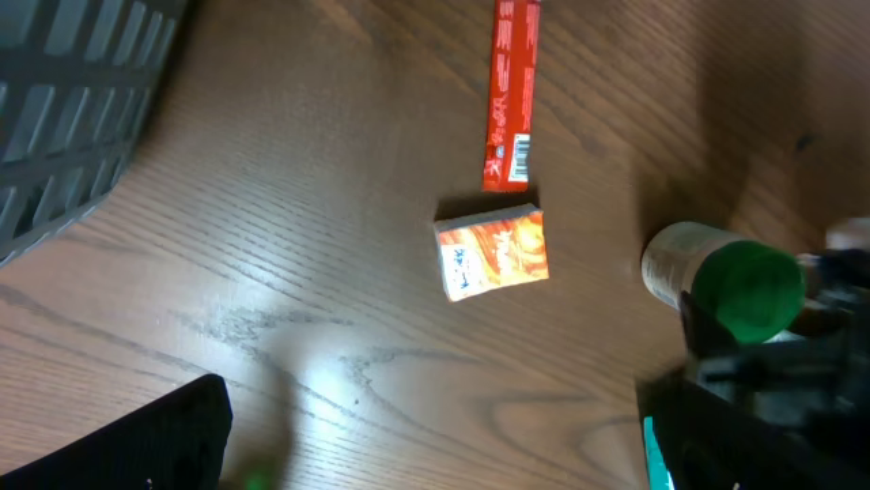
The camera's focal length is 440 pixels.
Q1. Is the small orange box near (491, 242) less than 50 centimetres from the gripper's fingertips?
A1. yes

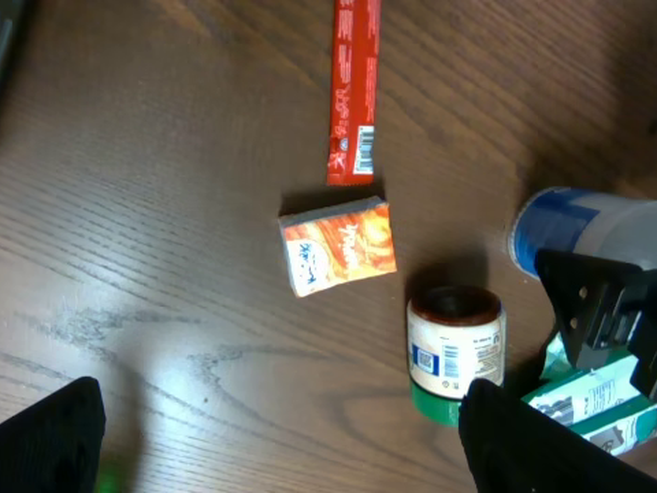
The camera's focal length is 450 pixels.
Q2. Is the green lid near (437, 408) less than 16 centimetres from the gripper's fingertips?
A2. no

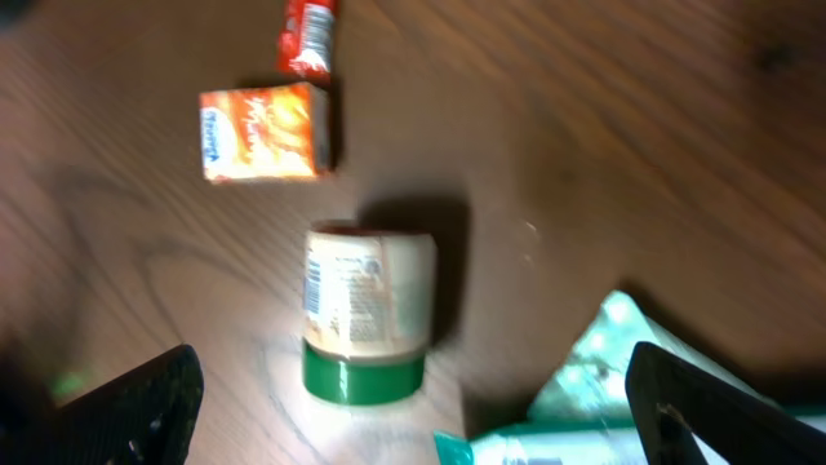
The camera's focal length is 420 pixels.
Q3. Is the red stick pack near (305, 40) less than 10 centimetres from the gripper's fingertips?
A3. no

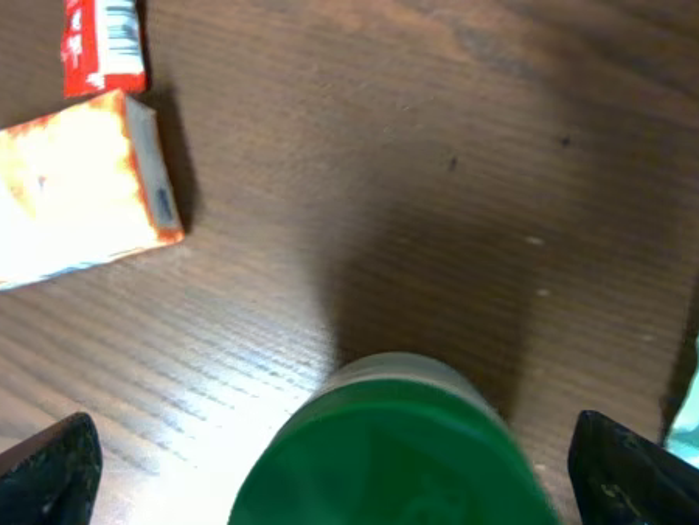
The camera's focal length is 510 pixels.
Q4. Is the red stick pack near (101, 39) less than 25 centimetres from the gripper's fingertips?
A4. yes

